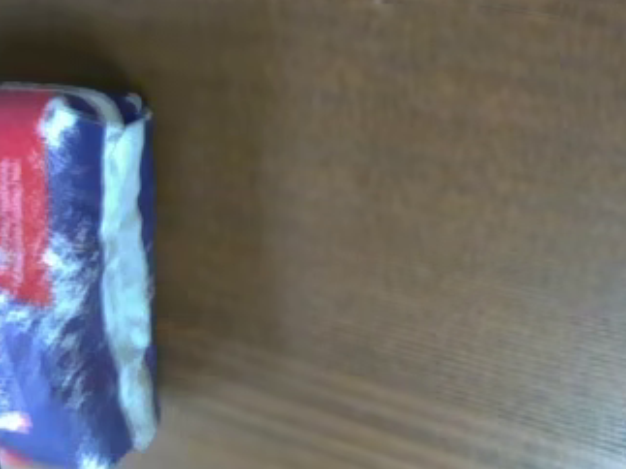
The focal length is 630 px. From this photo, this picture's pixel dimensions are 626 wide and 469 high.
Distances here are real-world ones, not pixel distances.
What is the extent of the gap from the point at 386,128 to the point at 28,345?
0.136 metres

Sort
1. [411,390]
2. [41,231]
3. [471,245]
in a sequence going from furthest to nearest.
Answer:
1. [411,390]
2. [471,245]
3. [41,231]

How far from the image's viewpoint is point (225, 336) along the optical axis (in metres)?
0.248

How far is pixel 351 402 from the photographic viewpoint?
0.787 ft

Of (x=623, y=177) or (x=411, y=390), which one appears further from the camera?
(x=411, y=390)

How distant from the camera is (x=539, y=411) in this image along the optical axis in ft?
0.721

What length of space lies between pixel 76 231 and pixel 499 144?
0.136 m

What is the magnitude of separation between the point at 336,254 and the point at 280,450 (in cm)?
8.8

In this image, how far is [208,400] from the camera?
259mm

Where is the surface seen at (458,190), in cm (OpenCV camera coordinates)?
(4.8, -1.4, 20.8)

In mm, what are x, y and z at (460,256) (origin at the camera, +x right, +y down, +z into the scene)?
(50, 8, 214)

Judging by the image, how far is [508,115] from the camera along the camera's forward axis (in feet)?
0.648

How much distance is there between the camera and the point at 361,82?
20.8 cm

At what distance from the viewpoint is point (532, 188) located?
201mm

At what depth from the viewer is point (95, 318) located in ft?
0.695

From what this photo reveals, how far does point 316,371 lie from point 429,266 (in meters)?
0.061

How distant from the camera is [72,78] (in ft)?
0.778

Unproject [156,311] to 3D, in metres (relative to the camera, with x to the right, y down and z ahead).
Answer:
(-0.063, 0.031, 0.254)

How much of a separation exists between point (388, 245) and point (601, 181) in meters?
0.071

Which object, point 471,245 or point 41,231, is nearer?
point 41,231

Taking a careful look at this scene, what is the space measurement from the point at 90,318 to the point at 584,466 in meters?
0.178

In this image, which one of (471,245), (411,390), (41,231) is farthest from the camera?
(411,390)
